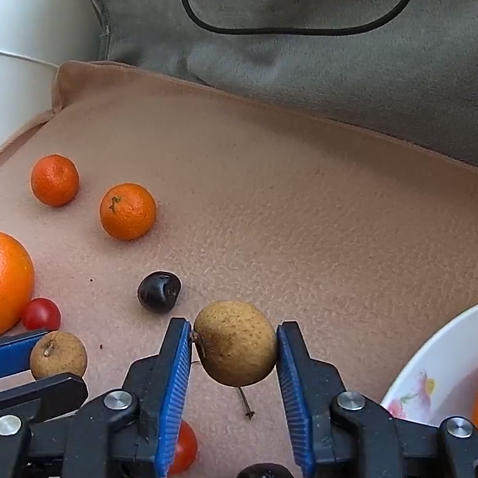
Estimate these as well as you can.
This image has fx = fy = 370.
To stop the small cherry tomato at (42,314) from being pushed sideways into the medium orange at (129,210), which side of the small cherry tomato at (42,314) should a stopper go on, right or left, as the camera sees it?

right

From which side of the photo should a sideways-moving cover start so that the medium orange at (129,210) stays visible longer than the small cherry tomato at (42,314), left or right?

left

Scanning this image left to right, as in English, would you reach the white floral plate at (440,376) after or before the centre?

after

